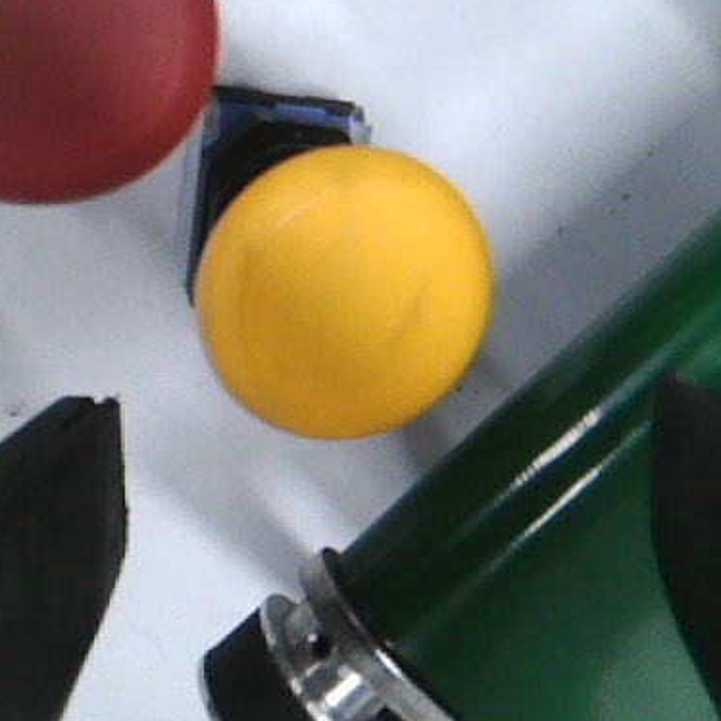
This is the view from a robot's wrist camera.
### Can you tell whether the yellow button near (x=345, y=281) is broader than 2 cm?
Yes.

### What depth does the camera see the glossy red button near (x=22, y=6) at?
9.5 cm.

